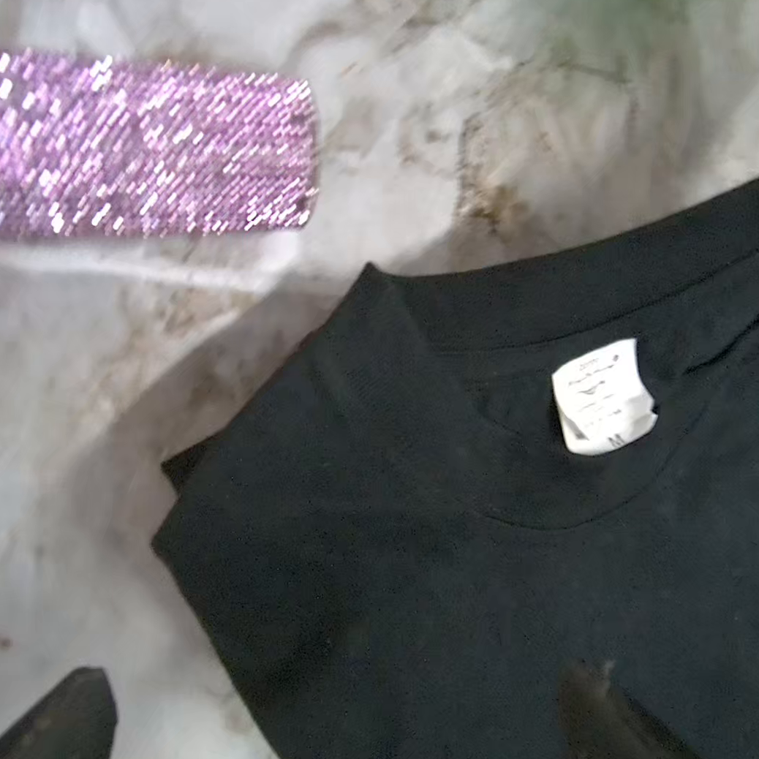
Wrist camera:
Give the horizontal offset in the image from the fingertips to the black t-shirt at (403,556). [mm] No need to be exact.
right: 17
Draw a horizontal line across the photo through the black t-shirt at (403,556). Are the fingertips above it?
no
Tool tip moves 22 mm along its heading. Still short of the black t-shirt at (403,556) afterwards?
yes
